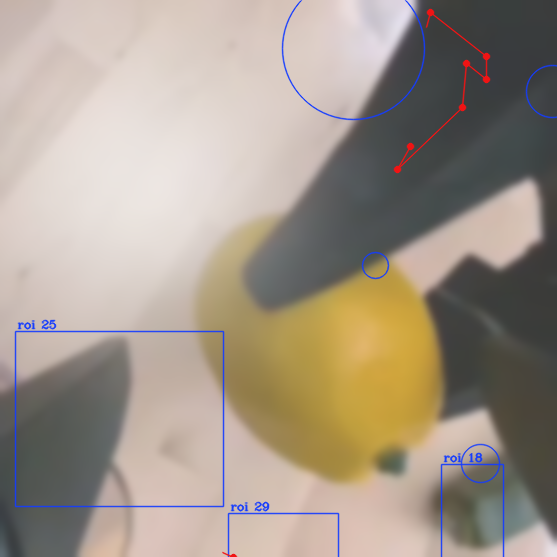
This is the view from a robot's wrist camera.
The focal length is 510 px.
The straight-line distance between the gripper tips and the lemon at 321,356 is 1.1 centimeters.
